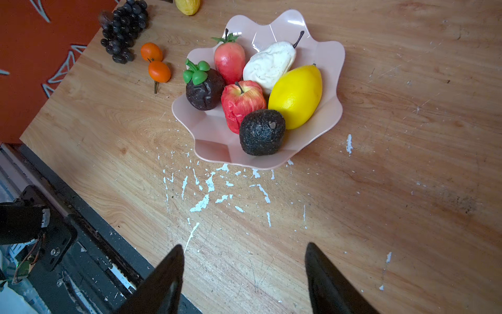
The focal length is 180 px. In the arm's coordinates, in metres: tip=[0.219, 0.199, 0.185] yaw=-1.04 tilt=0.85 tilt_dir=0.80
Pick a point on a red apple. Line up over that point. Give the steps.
Red apple: pixel (243, 99)
Going straight down, the gripper lands at: (279, 231)
Error right in the image: about -0.028 m
Error up in the image: about 0.159 m
Image right, in the arm's axes = (cos(yaw), sin(yaw)) = (cos(-1.04), sin(-1.04)) = (0.506, -0.862)
Image up, in the arm's axes = (-sin(yaw), cos(yaw)) = (0.862, 0.506)
Move = error right * image right + error up * image up = -0.028 * (0.506, -0.862) + 0.159 * (0.862, 0.506) = (0.123, 0.105) m
New position = tip + move = (0.219, 0.199) + (0.123, 0.105) = (0.342, 0.304) m
Distance to move = sqrt(0.123^2 + 0.105^2) = 0.162 m
Lined up to begin with (within 0.02 m)? 0.162 >= 0.02, so no
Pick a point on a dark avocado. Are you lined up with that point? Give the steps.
Dark avocado: pixel (262, 130)
Going straight down, the gripper lands at: (279, 231)
Error right in the image: about 0.000 m
Error up in the image: about 0.101 m
Image right, in the arm's axes = (cos(yaw), sin(yaw)) = (cos(-1.04), sin(-1.04)) = (0.506, -0.862)
Image up, in the arm's axes = (-sin(yaw), cos(yaw)) = (0.862, 0.506)
Move = error right * image right + error up * image up = 0.000 * (0.506, -0.862) + 0.101 * (0.862, 0.506) = (0.087, 0.051) m
New position = tip + move = (0.219, 0.199) + (0.087, 0.051) = (0.306, 0.250) m
Distance to move = sqrt(0.087^2 + 0.051^2) = 0.101 m
Lined up (within 0.02 m)? 0.101 >= 0.02, so no
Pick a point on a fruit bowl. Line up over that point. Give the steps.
Fruit bowl: pixel (217, 147)
Going straight down, the gripper lands at: (279, 231)
Error right in the image: about -0.078 m
Error up in the image: about 0.110 m
Image right, in the arm's axes = (cos(yaw), sin(yaw)) = (cos(-1.04), sin(-1.04)) = (0.506, -0.862)
Image up, in the arm's axes = (-sin(yaw), cos(yaw)) = (0.862, 0.506)
Move = error right * image right + error up * image up = -0.078 * (0.506, -0.862) + 0.110 * (0.862, 0.506) = (0.055, 0.123) m
New position = tip + move = (0.219, 0.199) + (0.055, 0.123) = (0.274, 0.322) m
Distance to move = sqrt(0.055^2 + 0.123^2) = 0.135 m
Lined up to begin with (within 0.02 m)? 0.135 >= 0.02, so no
